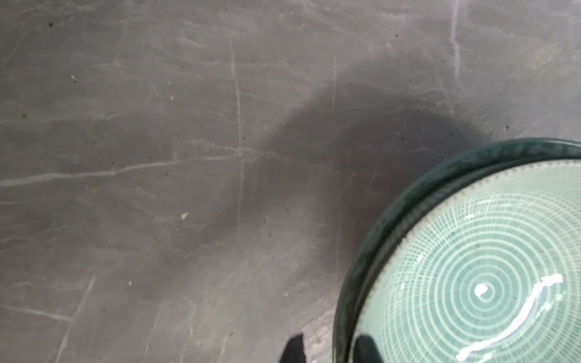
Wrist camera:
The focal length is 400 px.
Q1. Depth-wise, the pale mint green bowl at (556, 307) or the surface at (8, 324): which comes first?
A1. pale mint green bowl at (556, 307)

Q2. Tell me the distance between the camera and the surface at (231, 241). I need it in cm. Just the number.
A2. 18.2

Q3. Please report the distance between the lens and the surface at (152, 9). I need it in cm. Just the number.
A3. 16.6

